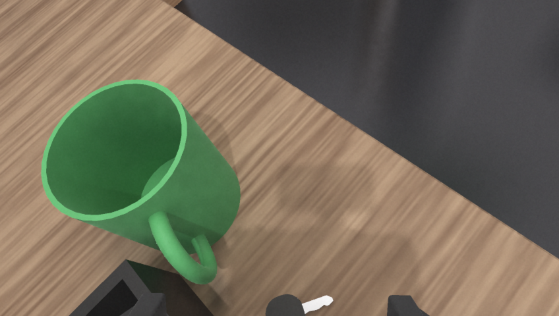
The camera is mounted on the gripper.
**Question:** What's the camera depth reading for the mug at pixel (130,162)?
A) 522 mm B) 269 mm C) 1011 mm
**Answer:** B)

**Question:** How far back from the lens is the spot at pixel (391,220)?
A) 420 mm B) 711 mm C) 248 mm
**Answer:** C)

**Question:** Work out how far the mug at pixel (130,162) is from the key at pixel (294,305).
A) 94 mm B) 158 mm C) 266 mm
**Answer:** B)

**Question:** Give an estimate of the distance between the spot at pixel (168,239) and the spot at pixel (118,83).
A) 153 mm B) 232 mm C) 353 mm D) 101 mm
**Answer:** D)

